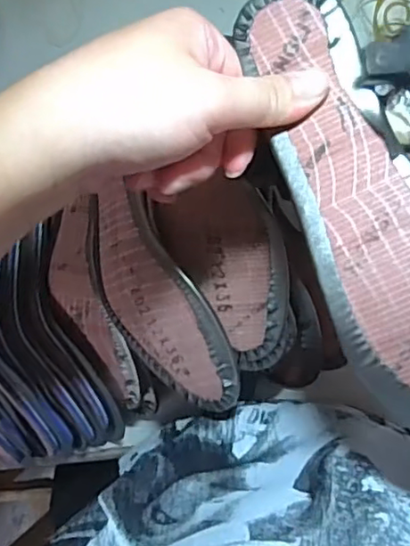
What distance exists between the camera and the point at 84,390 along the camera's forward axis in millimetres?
455

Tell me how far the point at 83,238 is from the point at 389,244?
9.53 inches

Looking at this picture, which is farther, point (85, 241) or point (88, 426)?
point (88, 426)

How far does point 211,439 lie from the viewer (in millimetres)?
371

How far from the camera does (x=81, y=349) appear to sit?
43.6 cm

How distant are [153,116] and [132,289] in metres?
0.17

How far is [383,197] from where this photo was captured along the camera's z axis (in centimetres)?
24.0

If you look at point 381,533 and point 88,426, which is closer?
point 381,533

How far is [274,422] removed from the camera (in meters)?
0.38

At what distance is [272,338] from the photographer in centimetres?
37.7

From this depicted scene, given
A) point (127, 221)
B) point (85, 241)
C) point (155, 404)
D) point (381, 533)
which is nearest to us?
point (381, 533)

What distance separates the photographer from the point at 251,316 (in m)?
0.37

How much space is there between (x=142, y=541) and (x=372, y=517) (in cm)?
10.9

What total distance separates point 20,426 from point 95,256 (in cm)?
15.0

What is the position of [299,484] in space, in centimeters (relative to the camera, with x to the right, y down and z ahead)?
(4.7, 10.2, 30.1)

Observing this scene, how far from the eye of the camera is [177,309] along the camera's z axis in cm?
35.9

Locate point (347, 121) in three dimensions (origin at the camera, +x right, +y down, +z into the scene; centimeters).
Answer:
(6.1, -6.5, 24.8)

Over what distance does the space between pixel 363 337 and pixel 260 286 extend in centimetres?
13.2

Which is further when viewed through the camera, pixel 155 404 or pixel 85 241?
pixel 155 404

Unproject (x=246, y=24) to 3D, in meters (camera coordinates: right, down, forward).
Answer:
(0.019, -0.112, 0.259)

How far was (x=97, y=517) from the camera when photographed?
299 millimetres

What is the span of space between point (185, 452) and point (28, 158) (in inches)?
8.32

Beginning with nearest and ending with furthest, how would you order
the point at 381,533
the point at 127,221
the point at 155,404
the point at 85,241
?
the point at 381,533 < the point at 127,221 < the point at 85,241 < the point at 155,404
